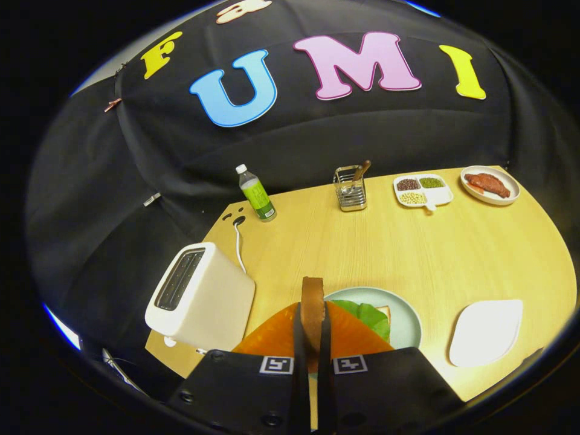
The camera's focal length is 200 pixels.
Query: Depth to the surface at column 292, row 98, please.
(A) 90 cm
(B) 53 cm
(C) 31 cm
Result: (B)
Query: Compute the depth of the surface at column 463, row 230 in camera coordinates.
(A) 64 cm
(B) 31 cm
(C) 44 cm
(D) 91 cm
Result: (B)
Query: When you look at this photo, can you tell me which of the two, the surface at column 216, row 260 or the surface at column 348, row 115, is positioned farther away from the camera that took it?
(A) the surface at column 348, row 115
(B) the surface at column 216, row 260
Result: (A)
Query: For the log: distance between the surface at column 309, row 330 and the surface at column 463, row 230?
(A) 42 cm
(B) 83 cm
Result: (A)
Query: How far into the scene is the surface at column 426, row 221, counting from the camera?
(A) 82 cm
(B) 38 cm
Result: (B)
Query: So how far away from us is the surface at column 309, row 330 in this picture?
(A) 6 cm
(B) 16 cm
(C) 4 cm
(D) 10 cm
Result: (D)
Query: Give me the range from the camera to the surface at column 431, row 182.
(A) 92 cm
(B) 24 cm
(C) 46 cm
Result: (C)
